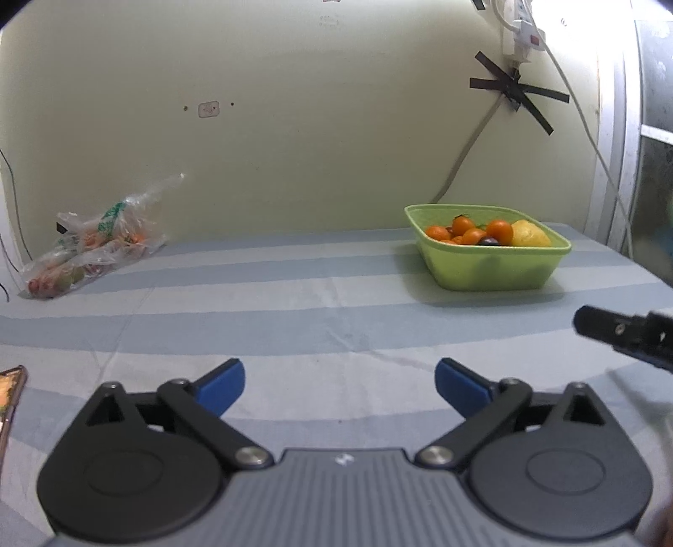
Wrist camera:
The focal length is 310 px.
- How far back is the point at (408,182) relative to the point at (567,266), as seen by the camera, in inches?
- 5.6 in.
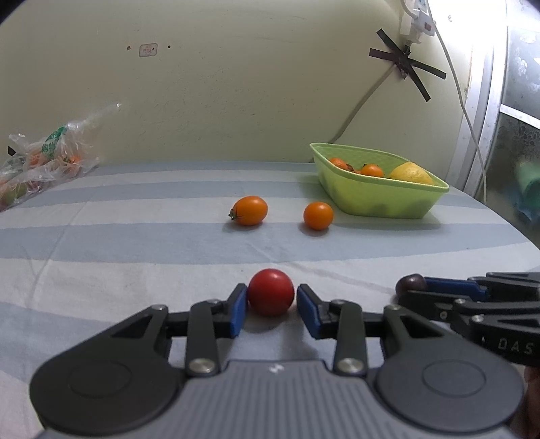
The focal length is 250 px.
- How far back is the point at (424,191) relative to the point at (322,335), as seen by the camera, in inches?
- 6.2 in.
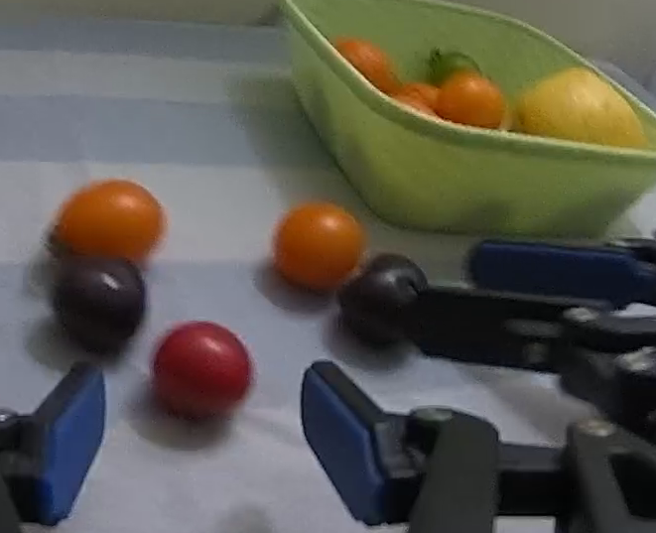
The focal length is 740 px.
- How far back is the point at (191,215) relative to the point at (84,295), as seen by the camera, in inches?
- 3.1 in.
